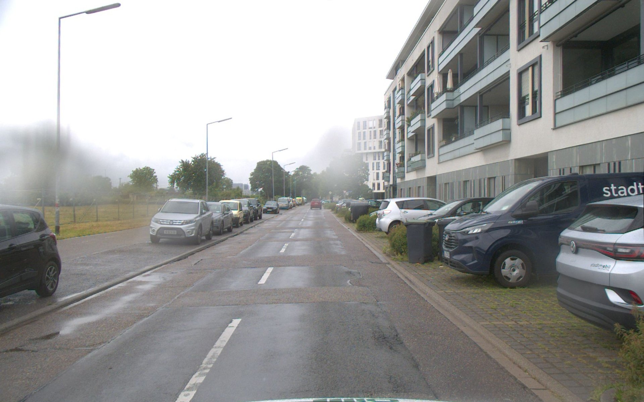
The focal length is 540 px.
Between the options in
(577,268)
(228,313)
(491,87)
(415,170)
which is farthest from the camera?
(415,170)

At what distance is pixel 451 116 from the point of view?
43.1 meters

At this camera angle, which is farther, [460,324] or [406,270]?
[406,270]

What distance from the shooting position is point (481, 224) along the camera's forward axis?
9.72m

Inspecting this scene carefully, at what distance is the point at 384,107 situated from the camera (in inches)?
3080

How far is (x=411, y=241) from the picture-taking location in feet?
45.2

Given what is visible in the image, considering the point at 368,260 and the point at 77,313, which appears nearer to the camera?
the point at 77,313

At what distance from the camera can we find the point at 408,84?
60226mm

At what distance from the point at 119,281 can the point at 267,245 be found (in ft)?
29.1

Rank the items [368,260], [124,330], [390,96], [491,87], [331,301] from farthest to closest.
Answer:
[390,96] > [491,87] > [368,260] > [331,301] > [124,330]

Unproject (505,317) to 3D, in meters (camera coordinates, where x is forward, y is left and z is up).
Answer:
(7.28, -2.40, -1.53)

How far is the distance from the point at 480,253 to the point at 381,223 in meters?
12.9

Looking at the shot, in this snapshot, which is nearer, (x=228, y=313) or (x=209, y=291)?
(x=228, y=313)

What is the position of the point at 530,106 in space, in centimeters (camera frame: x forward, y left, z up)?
(2534, -952, 409)

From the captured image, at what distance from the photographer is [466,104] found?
37837 mm

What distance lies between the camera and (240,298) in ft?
28.8

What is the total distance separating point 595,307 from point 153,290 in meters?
7.84

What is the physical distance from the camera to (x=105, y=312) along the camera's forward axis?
8.19 metres

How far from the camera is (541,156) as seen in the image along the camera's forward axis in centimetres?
2655

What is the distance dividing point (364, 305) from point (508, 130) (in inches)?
875

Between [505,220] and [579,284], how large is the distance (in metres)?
3.92

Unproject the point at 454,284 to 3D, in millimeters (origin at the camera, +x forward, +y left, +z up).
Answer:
(10283, -2421, -1571)

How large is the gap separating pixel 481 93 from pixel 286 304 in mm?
28794
